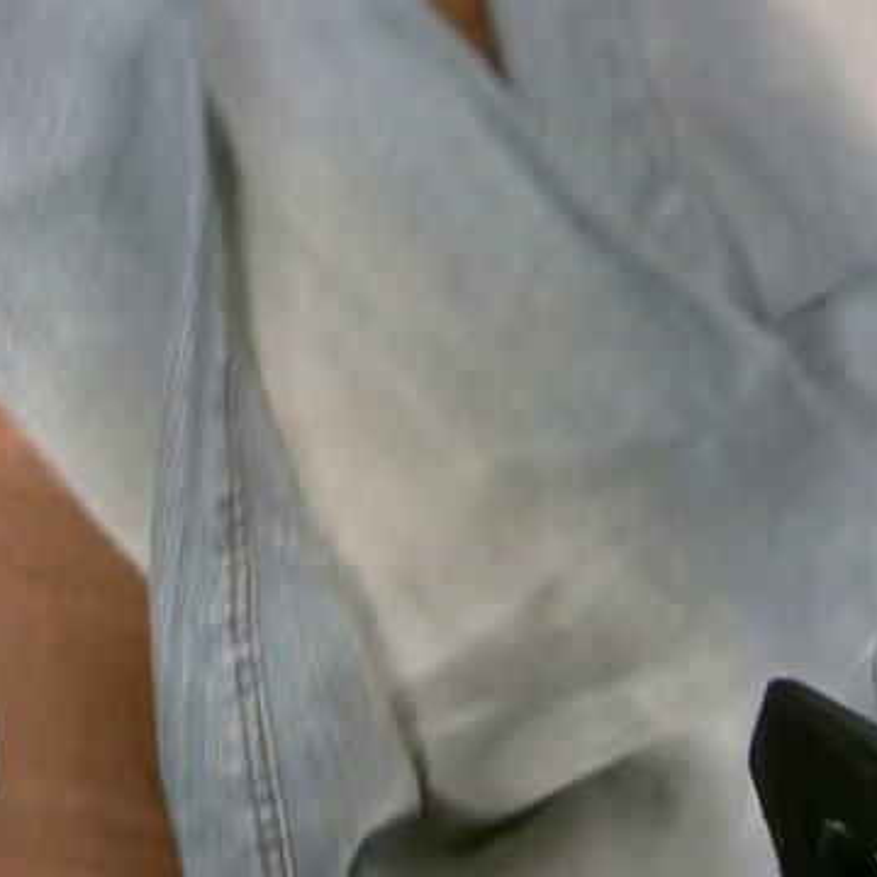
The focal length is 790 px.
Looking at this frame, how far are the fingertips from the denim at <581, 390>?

From the end effector fingertips to the denim at <581, 390> it is 0.15 metres.

